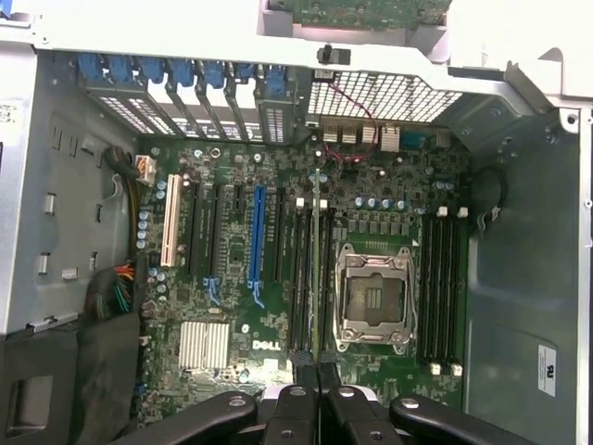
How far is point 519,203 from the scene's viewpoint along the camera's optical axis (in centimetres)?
28.4

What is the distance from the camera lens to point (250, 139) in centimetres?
34.5

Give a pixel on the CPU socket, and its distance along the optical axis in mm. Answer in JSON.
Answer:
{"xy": [375, 297], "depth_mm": 350}

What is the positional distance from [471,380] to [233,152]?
0.32 m

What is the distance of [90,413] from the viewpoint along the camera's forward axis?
24.7 centimetres

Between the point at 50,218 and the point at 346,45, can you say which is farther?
the point at 50,218

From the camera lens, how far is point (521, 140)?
268 millimetres

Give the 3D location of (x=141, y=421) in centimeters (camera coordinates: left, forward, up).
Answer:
(14.4, 33.7, -18.2)

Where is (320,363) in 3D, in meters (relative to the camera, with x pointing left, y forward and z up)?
(-0.009, 0.128, -0.048)

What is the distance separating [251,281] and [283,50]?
0.20 m

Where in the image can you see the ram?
(316, 269)

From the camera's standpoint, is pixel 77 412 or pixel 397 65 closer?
pixel 397 65

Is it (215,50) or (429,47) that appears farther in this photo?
(429,47)

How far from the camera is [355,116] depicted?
32.4 cm

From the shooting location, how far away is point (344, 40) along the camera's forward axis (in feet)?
1.25

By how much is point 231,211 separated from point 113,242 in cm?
10.8

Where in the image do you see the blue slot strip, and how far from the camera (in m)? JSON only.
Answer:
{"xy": [257, 241], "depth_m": 0.345}

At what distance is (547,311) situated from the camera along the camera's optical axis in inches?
9.65

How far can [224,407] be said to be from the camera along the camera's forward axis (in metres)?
0.09

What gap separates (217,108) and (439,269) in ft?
0.82
